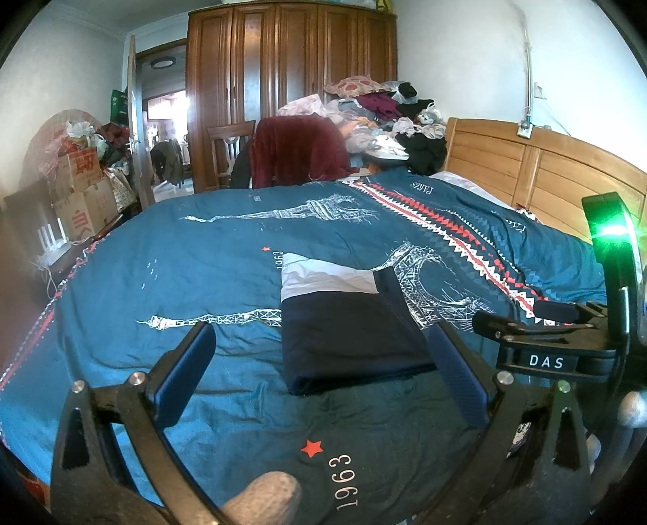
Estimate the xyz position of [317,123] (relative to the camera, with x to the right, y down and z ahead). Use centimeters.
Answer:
(-1.3, -91.5, 148.4)

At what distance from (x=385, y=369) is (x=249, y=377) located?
0.22 meters

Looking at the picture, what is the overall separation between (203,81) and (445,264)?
2281 mm

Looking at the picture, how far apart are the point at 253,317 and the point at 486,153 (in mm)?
1452

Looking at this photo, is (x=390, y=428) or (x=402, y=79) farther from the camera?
(x=402, y=79)

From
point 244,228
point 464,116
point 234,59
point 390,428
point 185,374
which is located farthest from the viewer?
point 234,59

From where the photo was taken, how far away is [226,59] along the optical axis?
5.010ft

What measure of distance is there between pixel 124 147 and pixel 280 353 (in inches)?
94.71

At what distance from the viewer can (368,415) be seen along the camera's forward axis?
31.5 centimetres

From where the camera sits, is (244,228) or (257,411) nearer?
(257,411)

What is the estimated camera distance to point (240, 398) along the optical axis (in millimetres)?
333

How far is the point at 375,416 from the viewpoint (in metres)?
0.31

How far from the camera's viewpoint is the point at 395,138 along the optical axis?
1534mm

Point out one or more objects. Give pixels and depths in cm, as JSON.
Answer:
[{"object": "teal quilt", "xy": [202, 263], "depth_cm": 66.4}]

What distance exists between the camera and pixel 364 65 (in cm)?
178.7

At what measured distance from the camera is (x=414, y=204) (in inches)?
40.18

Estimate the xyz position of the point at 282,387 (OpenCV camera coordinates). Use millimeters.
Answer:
(-60, 204, 359)

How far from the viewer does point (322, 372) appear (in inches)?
13.85
